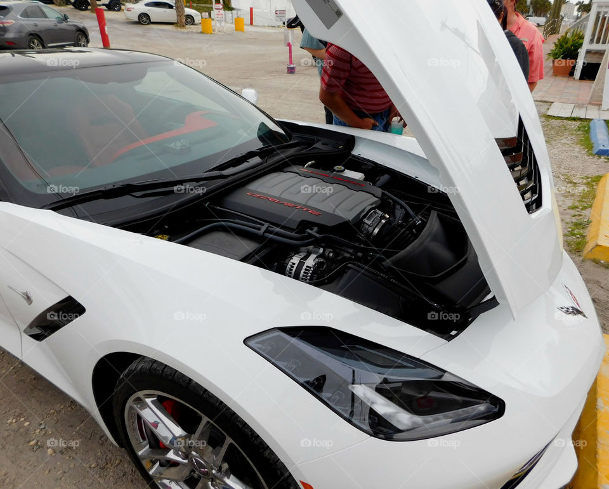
(1) Depth comparison between the windshield wiper at (174, 182) and the headlight lens: which is farther?
A. the headlight lens
B. the windshield wiper
Solution: B
(2) Measure the windshield wiper at (174, 182) to the engine cover at (301, 200), straight line.
A. 2.7ft
B. 11.7ft
C. 1.3ft
D. 5.6ft
Solution: C
